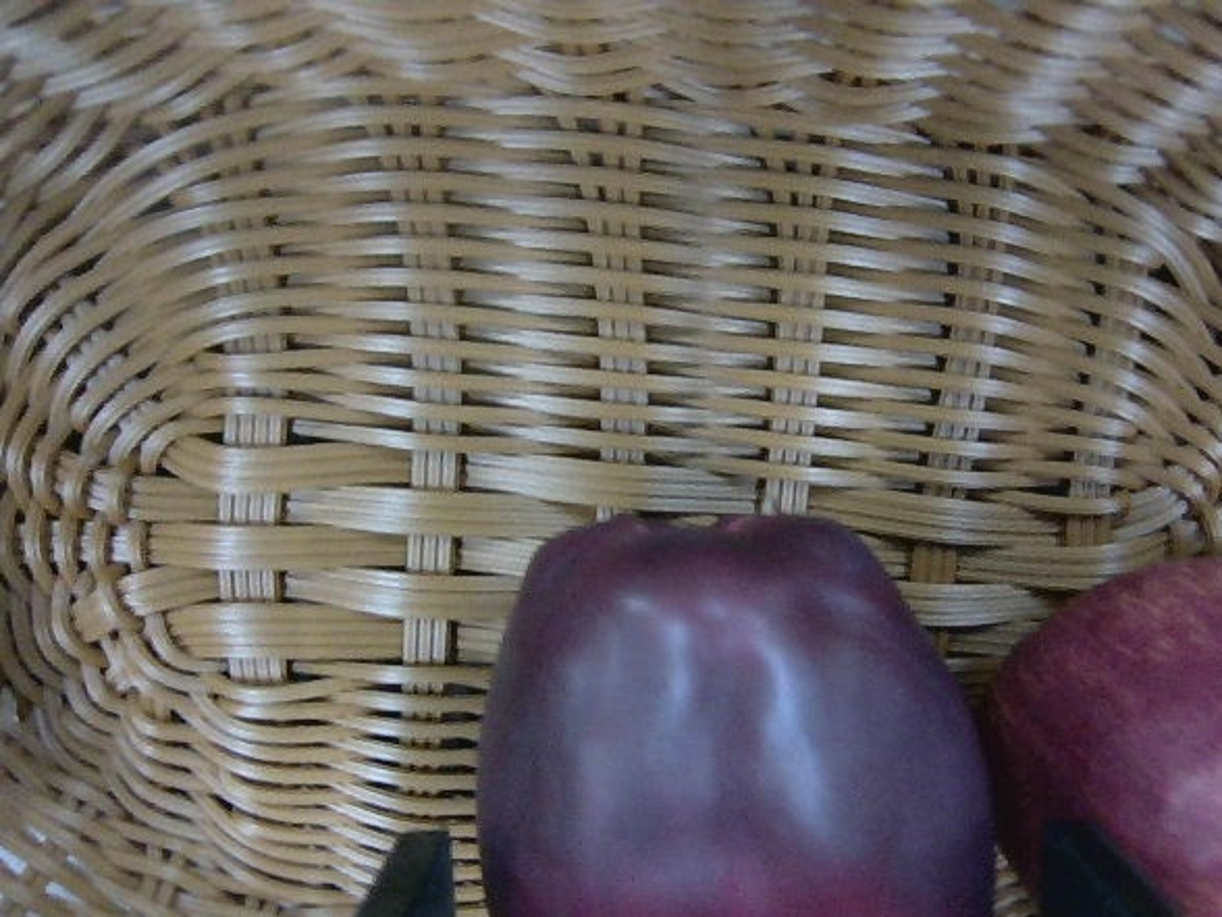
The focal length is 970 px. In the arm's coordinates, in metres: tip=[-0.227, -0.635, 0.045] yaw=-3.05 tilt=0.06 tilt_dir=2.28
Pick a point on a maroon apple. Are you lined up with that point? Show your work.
Maroon apple: pixel (736, 780)
Spot straight below the gripper: (740, 847)
Offset right in the image: about -0.004 m
Offset up in the image: about 0.026 m
Image right, in the arm's axes = (cos(yaw), sin(yaw)) = (cos(-3.05), sin(-3.05)) = (-0.996, -0.091)
Image up, in the arm's axes = (-sin(yaw), cos(yaw)) = (0.091, -0.996)
Move = offset right * image right + offset up * image up = -0.004 * (-0.996, -0.091) + 0.026 * (0.091, -0.996) = (0.006, -0.026) m
New position = tip + move = (-0.227, -0.635) + (0.006, -0.026) = (-0.221, -0.661) m
Distance to move = sqrt(0.006^2 + (-0.026)^2) = 0.027 m
Lined up (within 0.02 m)? 0.027 >= 0.02, so no
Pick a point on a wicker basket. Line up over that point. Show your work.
Wicker basket: pixel (389, 292)
Spot straight below the gripper: (740, 847)
Offset right in the image: about -0.058 m
Offset up in the image: about 0.093 m
Image right, in the arm's axes = (cos(yaw), sin(yaw)) = (cos(-3.05), sin(-3.05)) = (-0.996, -0.091)
Image up, in the arm's axes = (-sin(yaw), cos(yaw)) = (0.091, -0.996)
Move = offset right * image right + offset up * image up = -0.058 * (-0.996, -0.091) + 0.093 * (0.091, -0.996) = (0.066, -0.087) m
New position = tip + move = (-0.227, -0.635) + (0.066, -0.087) = (-0.161, -0.722) m
Distance to move = sqrt(0.066^2 + (-0.087)^2) = 0.109 m
Lined up before the move (within 0.02 m)? 0.109 >= 0.02, so no
